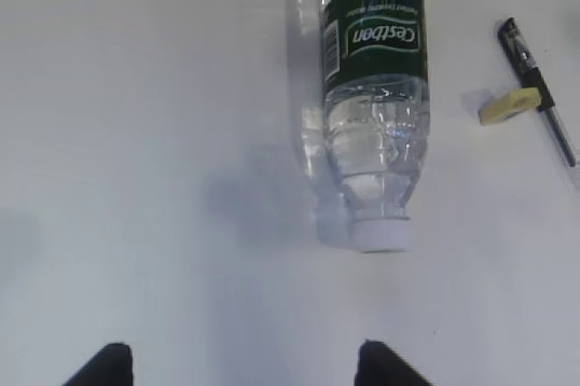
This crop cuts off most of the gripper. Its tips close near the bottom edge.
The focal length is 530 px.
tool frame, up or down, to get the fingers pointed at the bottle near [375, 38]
Up.
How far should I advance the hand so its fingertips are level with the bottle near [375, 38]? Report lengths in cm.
22.0 cm.
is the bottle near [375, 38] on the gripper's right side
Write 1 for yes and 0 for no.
1
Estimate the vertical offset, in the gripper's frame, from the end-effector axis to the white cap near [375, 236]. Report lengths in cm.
Down: 3.5 cm.
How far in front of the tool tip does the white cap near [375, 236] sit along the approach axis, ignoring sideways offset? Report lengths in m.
0.186 m.
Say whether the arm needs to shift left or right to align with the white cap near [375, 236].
Right.
